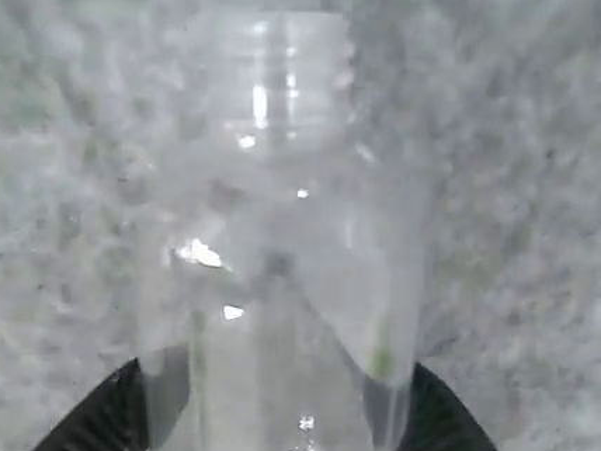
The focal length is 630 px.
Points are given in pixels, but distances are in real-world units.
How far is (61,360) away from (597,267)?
104mm

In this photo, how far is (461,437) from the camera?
0.339 ft

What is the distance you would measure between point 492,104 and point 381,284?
35mm

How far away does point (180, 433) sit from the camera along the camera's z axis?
11.8cm

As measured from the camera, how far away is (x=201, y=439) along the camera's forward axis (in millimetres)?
119

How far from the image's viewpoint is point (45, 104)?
4.20 inches

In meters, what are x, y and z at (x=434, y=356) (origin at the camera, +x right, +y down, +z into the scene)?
(0.025, 0.024, 0.118)

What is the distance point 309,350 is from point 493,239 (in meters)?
0.038

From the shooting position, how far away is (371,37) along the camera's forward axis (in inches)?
4.02

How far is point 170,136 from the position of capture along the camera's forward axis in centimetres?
10.8

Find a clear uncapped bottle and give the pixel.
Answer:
(275,253)

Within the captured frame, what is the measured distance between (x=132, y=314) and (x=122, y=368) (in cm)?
1.1

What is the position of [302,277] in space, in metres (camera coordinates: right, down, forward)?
(0.000, 0.009, 0.107)

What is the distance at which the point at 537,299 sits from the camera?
11.9cm

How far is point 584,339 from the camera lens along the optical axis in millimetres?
121
